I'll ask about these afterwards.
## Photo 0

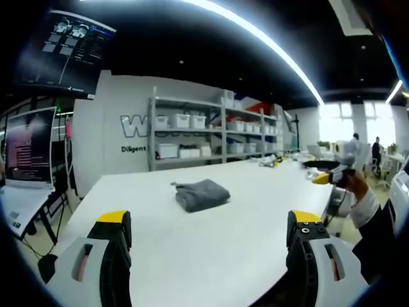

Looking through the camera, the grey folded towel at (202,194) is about 1.6 feet away.
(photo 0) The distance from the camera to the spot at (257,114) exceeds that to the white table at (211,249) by 11.2 feet.
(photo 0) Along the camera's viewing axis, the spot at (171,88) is 9.4 feet out.
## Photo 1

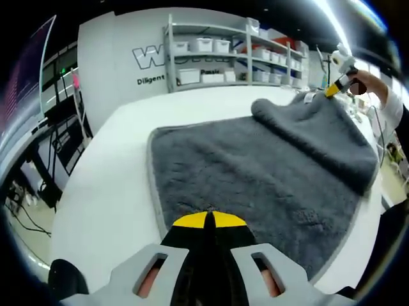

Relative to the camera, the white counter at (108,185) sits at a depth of 0.5 feet.
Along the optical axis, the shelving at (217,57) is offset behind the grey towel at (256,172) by 7.4 feet.
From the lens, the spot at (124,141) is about 0.9 feet away.
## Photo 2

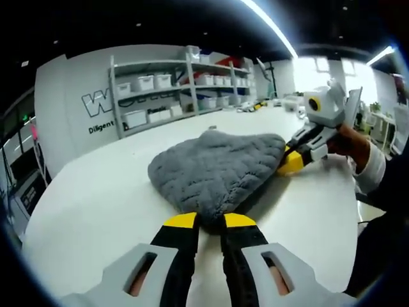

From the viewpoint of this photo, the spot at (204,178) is 0.5 feet away.
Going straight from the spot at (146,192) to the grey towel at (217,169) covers 0.5 feet.
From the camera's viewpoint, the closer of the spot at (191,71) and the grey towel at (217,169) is the grey towel at (217,169).
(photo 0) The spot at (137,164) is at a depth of 8.4 feet.
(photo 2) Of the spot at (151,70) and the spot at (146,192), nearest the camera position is the spot at (146,192).
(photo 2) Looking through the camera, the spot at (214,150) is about 0.7 feet away.
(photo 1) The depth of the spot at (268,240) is 0.3 feet.
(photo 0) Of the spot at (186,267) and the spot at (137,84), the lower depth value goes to the spot at (186,267).
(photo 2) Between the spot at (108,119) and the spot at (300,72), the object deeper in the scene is the spot at (300,72).
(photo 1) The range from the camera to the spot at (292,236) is 0.3 feet.
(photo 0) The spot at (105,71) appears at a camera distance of 5.9 feet.
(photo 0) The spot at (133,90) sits 7.8 feet from the camera.
